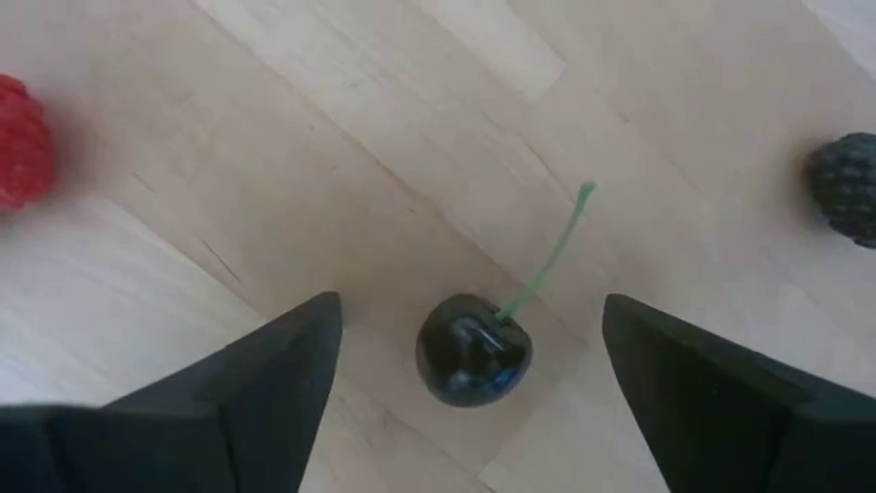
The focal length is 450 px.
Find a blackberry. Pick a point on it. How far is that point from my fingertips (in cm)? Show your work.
Where the fingertips would meet: at (484, 324), depth ≈ 10.9 cm
Blackberry: at (843, 159), depth ≈ 10.4 cm
Forward = object depth - fingertip depth = 10.4 - 10.9 = -0.5 cm
Right of the fingertips ≈ 8.5 cm
Down from the fingertips ≈ -3.9 cm
Total distance = √(forward² + right² + down²) = √((-0.5)² + 8.5² + (-3.9)²) = 9.4 cm
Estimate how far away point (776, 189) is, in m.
0.121
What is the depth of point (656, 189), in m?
0.121
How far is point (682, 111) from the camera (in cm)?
11.9
